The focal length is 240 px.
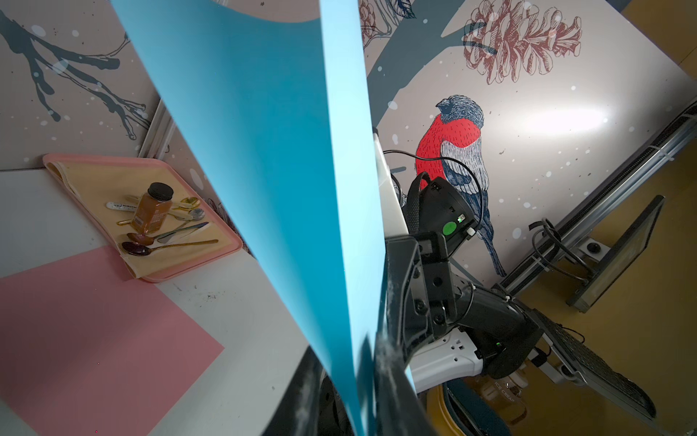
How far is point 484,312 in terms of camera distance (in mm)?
321

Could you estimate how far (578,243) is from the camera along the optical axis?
1.914 ft

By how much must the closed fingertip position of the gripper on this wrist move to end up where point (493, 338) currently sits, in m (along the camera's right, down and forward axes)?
(0.209, 0.117, 0.252)

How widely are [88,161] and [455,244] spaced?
79.4 centimetres

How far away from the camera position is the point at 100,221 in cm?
48.6

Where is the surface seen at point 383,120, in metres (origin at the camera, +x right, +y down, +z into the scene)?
(0.094, -0.221, 0.623)

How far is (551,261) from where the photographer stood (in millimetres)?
597

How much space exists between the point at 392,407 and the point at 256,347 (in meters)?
0.534

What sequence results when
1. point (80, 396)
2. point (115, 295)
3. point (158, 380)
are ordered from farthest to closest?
point (115, 295), point (158, 380), point (80, 396)

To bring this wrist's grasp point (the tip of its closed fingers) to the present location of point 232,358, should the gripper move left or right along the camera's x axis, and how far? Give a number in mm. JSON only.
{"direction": "left", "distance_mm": 218}

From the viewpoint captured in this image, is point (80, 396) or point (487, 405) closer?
point (80, 396)

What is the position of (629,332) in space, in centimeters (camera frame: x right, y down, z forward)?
(76.0, 30.1, 65.6)

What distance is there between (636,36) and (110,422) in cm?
108.8

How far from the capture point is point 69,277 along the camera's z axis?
0.399m

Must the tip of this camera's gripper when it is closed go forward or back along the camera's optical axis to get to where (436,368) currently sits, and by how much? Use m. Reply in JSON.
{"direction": "forward", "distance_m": 0.266}

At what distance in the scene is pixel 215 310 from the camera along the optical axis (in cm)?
51.6

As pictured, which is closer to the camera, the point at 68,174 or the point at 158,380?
the point at 158,380

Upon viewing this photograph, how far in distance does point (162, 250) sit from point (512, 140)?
83.6 cm

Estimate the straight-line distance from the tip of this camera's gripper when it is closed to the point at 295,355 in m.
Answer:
0.539

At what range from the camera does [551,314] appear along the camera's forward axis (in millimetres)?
675

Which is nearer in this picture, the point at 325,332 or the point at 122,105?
the point at 325,332

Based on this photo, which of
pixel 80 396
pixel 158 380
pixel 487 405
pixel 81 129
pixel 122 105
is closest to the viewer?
pixel 80 396

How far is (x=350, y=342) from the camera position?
0.073m

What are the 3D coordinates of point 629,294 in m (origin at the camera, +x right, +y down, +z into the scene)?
(0.740, 0.200, 0.639)

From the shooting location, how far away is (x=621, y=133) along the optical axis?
0.541 meters

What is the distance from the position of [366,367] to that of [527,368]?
868 millimetres

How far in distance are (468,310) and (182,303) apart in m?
0.511
